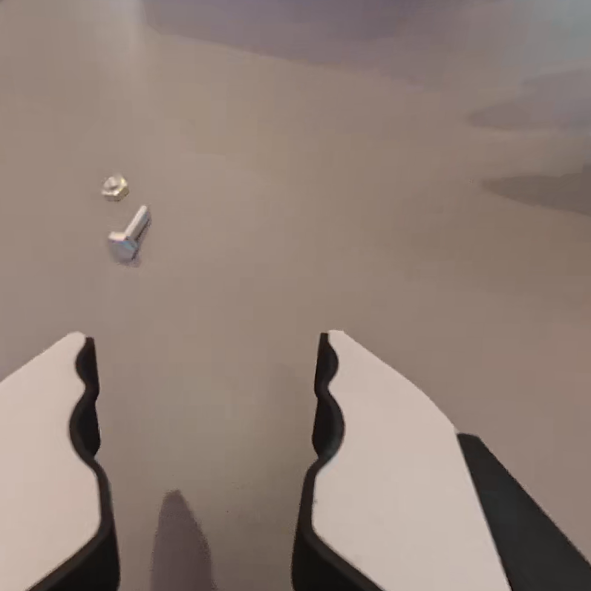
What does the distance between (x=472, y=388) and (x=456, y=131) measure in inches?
5.62

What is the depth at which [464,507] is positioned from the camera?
77 mm

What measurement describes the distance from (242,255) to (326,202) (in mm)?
50

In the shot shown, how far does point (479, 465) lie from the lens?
0.087 metres

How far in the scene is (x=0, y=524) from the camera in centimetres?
6.2

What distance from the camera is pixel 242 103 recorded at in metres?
0.302

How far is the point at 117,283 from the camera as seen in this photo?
23.0 centimetres

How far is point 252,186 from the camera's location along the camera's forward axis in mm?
264

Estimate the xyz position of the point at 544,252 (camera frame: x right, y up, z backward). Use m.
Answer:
(0.103, 0.015, -0.235)

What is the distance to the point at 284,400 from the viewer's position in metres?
0.195

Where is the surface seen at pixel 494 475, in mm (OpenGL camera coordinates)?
(33, -31, -85)

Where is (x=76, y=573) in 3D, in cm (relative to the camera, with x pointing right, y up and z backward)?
(-3.0, -3.8, -5.8)

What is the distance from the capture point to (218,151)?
0.279m

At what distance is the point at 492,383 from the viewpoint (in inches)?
7.87
